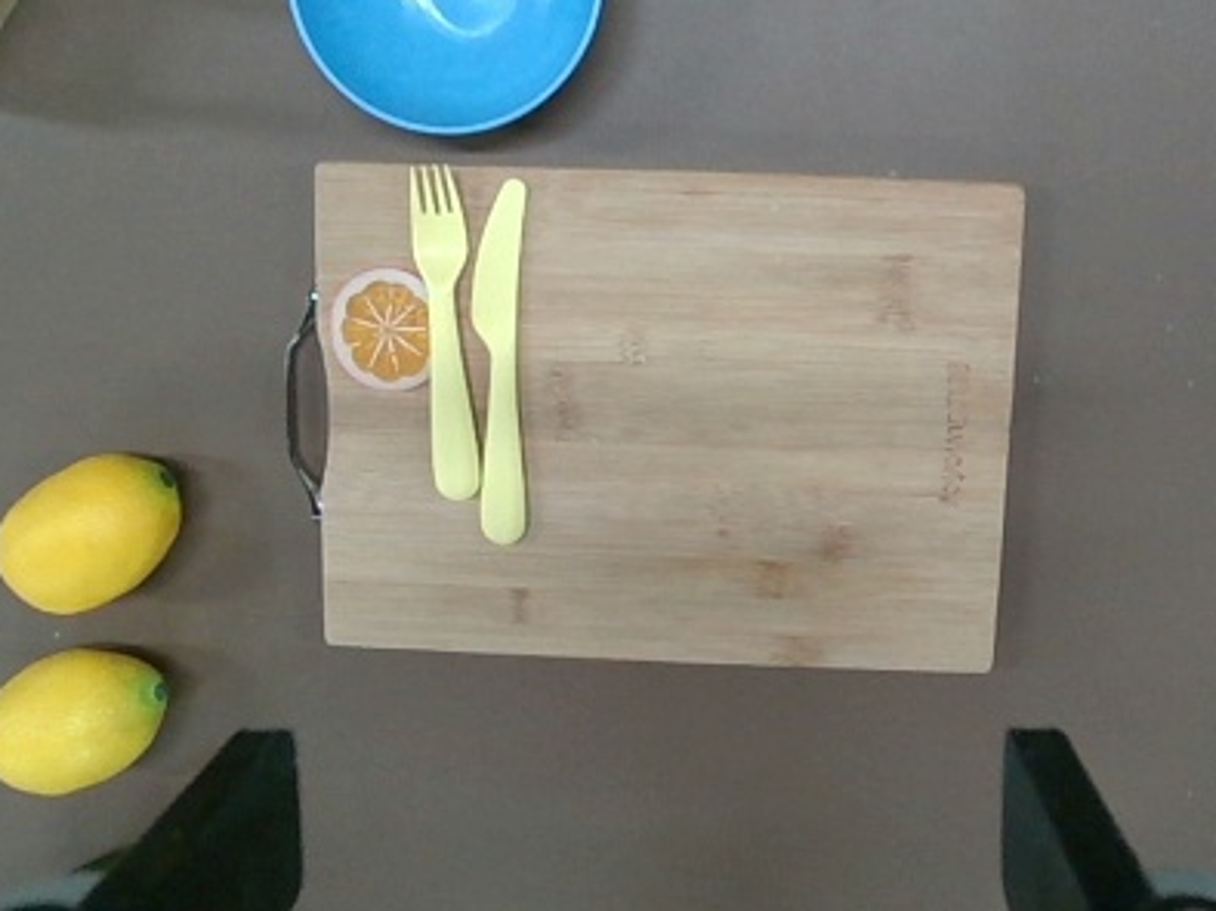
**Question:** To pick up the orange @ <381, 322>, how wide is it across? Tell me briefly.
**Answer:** The real width of the orange @ <381, 322> is roughly 4.6cm.

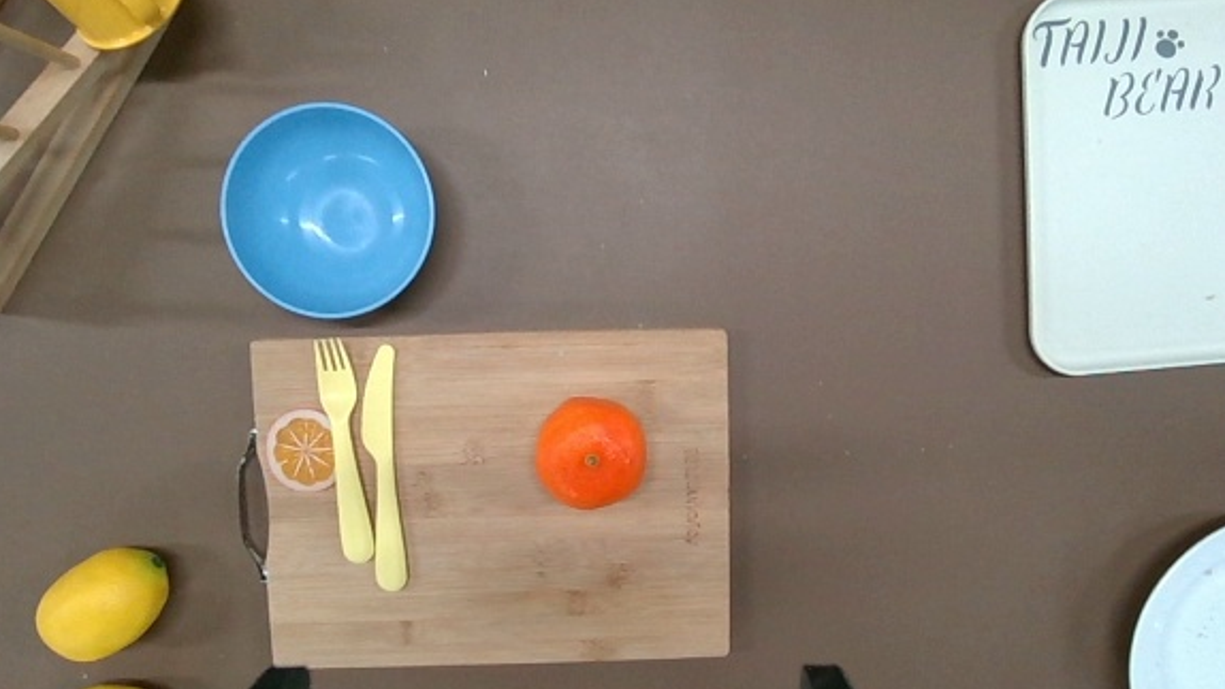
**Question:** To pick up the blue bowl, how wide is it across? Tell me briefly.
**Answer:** The real width of the blue bowl is roughly 13.5cm.

